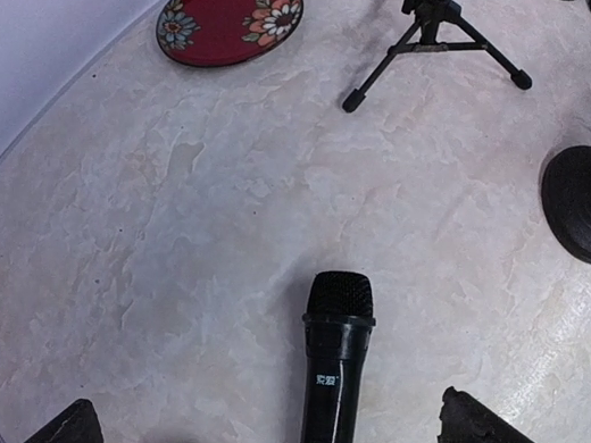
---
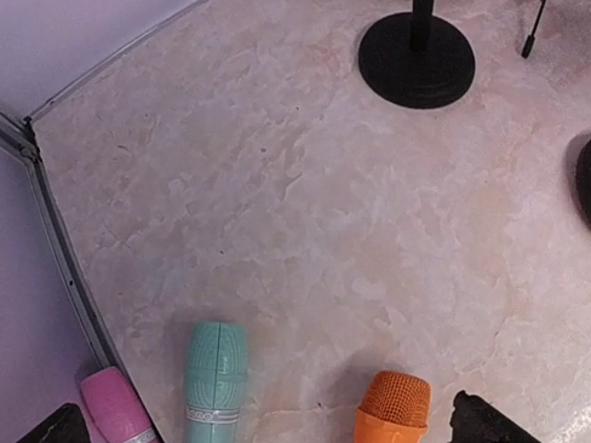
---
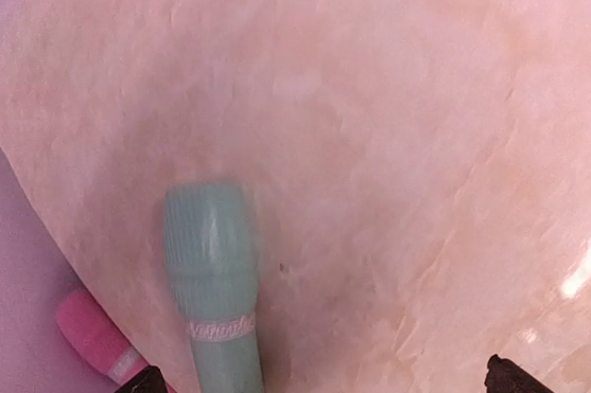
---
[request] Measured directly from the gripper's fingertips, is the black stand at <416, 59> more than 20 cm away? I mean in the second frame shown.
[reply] Yes
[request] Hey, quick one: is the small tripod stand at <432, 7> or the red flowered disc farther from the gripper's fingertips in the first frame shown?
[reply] The red flowered disc
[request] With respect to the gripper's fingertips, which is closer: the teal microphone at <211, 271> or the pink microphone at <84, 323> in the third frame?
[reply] The teal microphone
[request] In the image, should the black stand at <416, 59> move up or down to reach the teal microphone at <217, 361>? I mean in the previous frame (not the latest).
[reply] Down
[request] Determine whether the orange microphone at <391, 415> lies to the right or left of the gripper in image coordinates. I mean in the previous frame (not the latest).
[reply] Right
